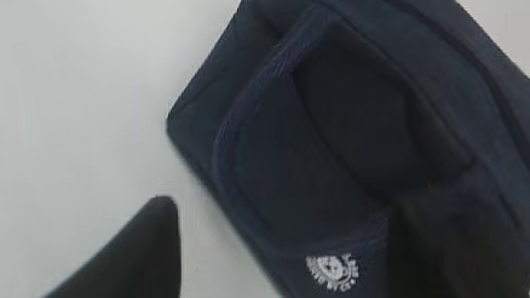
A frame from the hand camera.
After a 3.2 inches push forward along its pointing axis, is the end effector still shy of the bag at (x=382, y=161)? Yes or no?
yes
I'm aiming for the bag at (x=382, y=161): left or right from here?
right
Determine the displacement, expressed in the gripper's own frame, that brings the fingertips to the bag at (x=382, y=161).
2.1 inches to the right, 3.0 inches down, 6.7 inches forward
